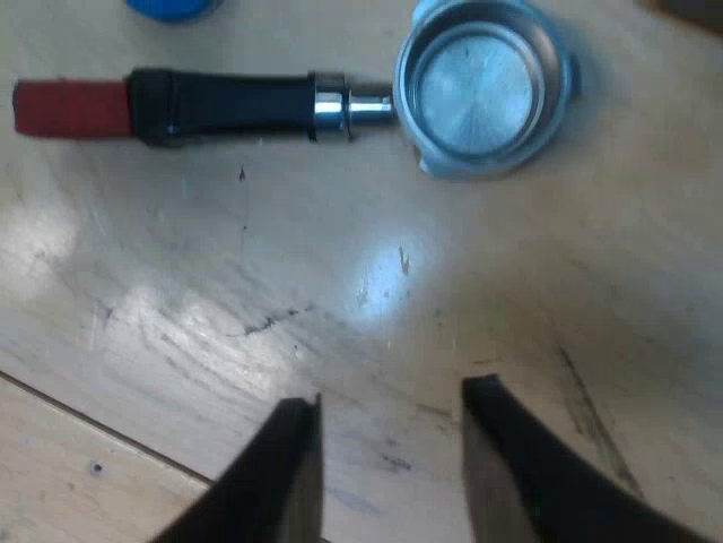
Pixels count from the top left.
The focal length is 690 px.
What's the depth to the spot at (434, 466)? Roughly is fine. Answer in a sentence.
In this image, the depth of the spot at (434, 466) is roughly 28 cm.

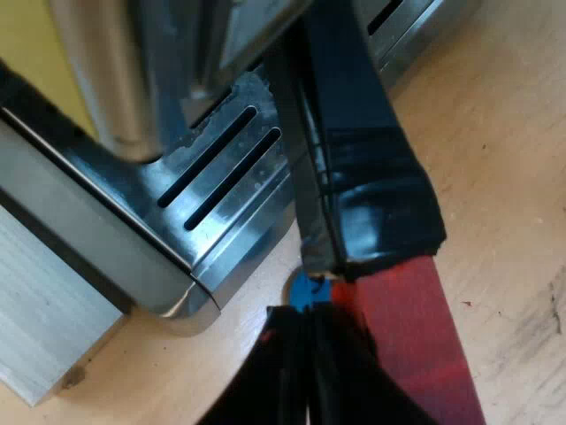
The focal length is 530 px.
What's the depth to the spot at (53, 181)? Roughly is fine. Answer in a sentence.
In this image, the depth of the spot at (53, 181) is roughly 23 cm.

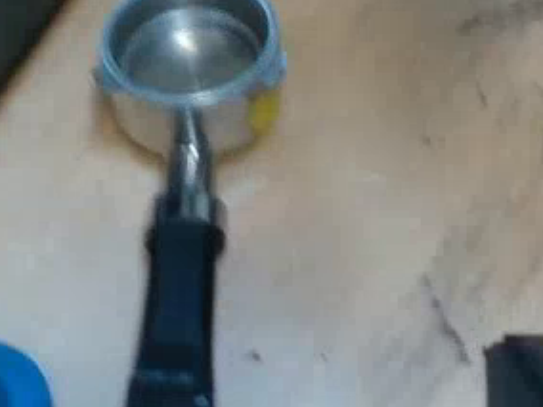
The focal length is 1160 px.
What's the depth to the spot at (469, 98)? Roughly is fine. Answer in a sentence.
In this image, the depth of the spot at (469, 98) is roughly 41 cm.

